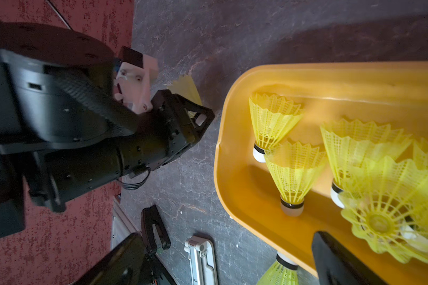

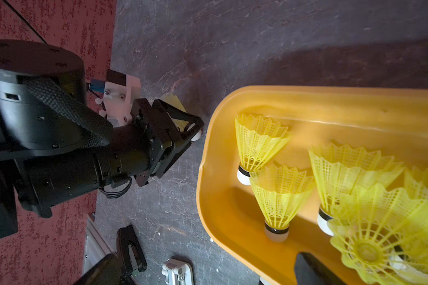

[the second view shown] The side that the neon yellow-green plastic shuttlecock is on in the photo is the right.
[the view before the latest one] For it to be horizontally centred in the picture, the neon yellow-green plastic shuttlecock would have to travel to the left.
